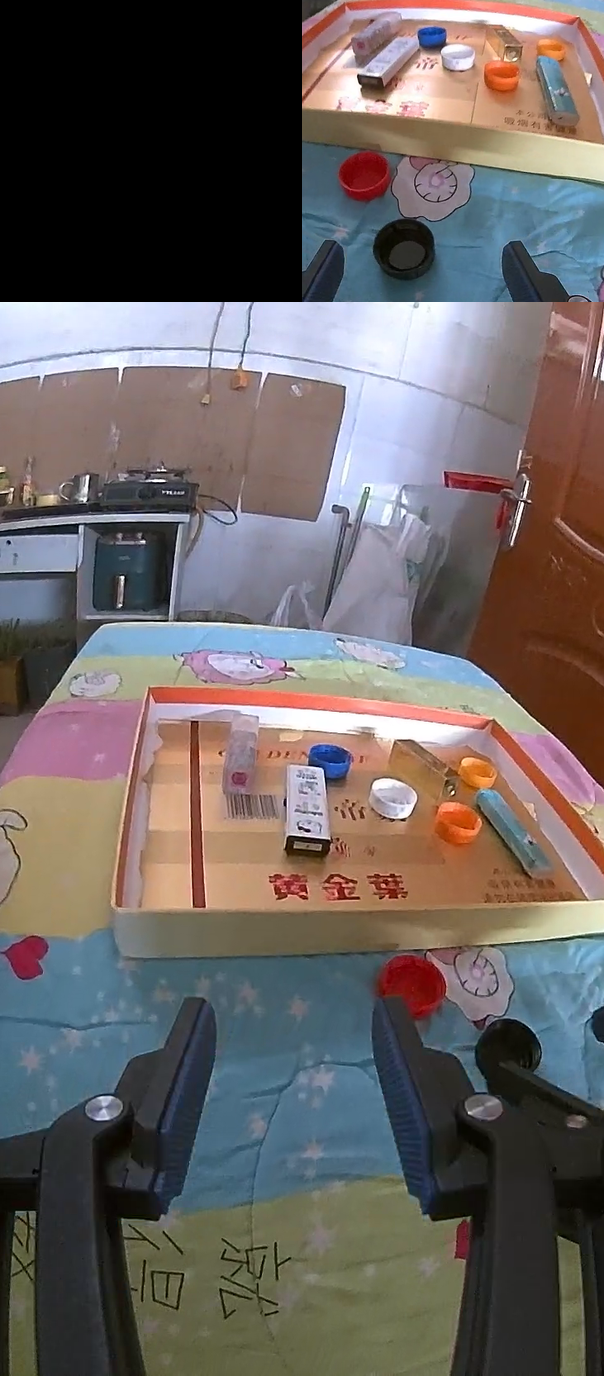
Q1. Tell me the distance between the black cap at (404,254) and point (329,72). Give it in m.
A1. 0.201

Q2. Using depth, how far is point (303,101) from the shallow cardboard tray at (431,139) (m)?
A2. 0.135

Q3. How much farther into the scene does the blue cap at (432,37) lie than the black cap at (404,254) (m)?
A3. 0.141

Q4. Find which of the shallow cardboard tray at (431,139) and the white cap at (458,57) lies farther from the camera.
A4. white cap

